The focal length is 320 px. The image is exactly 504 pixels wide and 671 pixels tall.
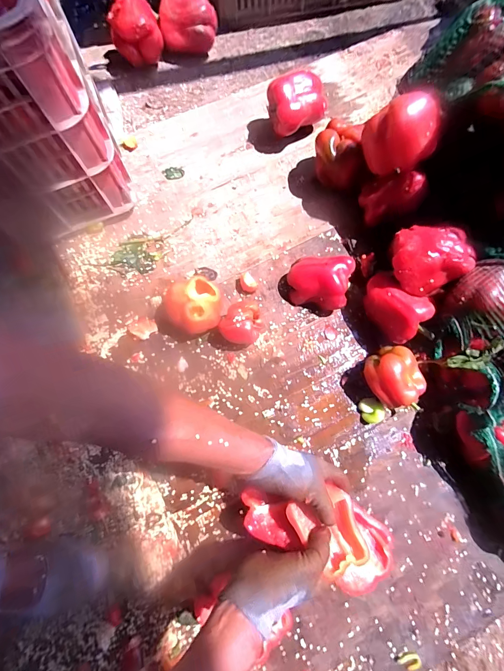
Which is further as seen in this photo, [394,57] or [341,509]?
[394,57]

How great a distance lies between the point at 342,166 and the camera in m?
0.569

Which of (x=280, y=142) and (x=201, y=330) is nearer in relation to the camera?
(x=201, y=330)

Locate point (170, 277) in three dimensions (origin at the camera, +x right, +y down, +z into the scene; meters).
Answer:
(-0.149, -0.106, 0.587)

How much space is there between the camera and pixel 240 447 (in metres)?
0.335

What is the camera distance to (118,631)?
1.488 ft

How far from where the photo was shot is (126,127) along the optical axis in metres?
0.700

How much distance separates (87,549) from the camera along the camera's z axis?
0.479 m

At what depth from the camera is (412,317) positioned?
0.479m

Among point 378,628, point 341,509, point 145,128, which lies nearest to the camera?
point 341,509

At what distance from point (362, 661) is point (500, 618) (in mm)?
207

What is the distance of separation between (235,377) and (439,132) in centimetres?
49.0

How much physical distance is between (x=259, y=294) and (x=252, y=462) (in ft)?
1.026

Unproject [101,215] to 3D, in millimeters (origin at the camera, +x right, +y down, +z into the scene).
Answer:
(-277, -222, 592)

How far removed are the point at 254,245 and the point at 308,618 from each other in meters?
0.590

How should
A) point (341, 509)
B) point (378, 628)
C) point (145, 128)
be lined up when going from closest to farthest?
point (341, 509), point (378, 628), point (145, 128)

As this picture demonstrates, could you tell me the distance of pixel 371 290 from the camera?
520mm

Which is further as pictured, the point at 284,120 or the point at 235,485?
the point at 284,120

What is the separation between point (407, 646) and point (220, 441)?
42.2cm

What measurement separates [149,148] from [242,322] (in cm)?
44.5

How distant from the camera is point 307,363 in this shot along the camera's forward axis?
1.775 feet

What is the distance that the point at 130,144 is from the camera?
65.7 centimetres

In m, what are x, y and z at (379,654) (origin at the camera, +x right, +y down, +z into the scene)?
(0.174, 0.436, 0.439)
